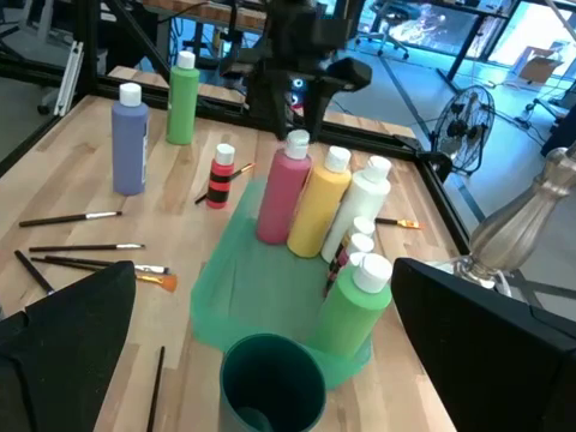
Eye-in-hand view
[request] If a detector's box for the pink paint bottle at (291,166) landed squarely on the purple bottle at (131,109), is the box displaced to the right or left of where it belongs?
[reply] Left.
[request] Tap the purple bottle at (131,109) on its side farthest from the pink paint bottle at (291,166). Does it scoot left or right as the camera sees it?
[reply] Right.
